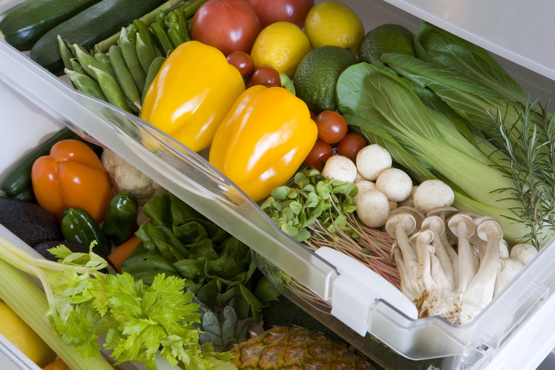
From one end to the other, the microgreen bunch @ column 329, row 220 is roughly 13 cm.
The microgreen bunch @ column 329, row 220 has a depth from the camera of 67 cm.
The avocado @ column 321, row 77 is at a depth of 73 cm.
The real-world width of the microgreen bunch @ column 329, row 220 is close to 7 cm.
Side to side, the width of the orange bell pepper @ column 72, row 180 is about 9 cm.
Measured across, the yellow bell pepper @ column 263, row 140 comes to 8 cm.
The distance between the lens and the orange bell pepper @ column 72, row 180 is 80 cm.
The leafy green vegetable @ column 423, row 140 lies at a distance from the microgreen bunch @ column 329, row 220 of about 11 cm.
